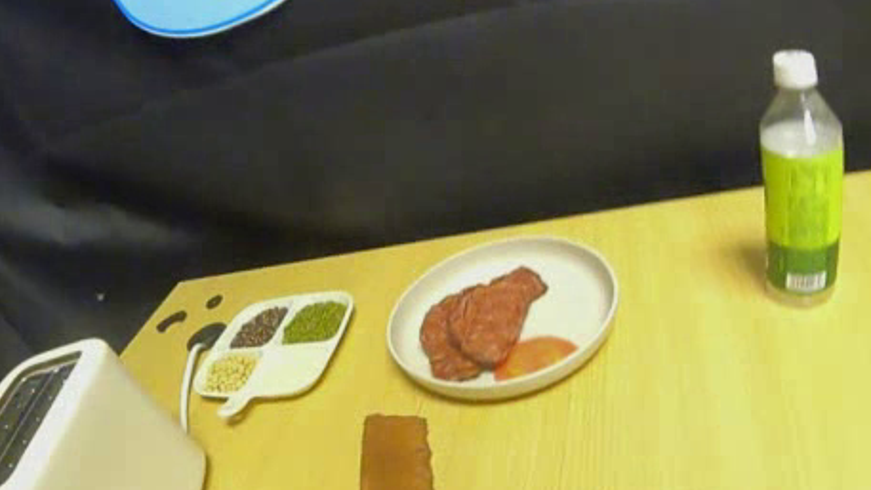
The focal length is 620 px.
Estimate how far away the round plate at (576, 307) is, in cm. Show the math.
Real span ~ 20.5 cm
Opposite edges: (393, 356), (616, 282)
Span in pixels = sqrt((616 - 393)**2 + (356 - 282)**2) = 235 px
Depth = focal length * real span / span in pixels = 620 * 20.5 / 235 = 54.1 cm
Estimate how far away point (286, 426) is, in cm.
51.9
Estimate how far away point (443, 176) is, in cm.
69.9
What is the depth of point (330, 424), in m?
0.506
